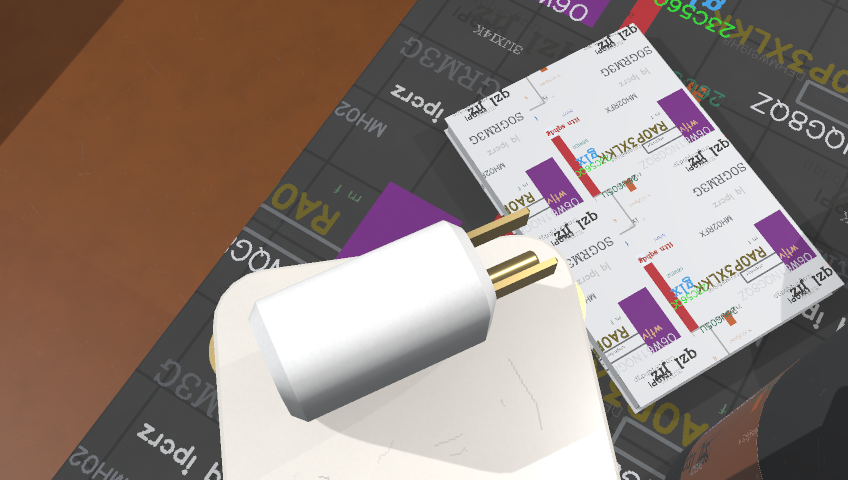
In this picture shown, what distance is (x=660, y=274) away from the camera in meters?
0.527

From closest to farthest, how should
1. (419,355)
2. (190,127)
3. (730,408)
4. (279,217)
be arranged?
(419,355) → (730,408) → (279,217) → (190,127)

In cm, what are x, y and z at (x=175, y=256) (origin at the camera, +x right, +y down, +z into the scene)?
(-37.1, 2.5, 142.5)

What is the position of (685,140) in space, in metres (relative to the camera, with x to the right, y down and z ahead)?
(0.154, -0.058, 0.561)

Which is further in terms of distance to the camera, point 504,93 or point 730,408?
point 504,93

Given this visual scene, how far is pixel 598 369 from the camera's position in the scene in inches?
20.53

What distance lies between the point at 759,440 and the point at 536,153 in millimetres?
249

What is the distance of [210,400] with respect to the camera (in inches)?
20.24

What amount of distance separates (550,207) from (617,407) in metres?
0.117

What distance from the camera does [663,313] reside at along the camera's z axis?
51.8 cm

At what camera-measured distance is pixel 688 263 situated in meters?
0.530

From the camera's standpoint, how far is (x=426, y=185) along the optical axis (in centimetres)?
56.6

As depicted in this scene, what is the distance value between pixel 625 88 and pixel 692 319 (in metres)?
0.148

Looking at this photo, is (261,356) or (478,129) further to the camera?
(478,129)

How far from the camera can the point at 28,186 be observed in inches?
57.88

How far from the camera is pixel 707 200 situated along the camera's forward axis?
0.545 meters

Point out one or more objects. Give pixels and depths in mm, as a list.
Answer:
- book (643, 212): 542 mm

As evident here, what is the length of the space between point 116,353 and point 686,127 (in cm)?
102.3
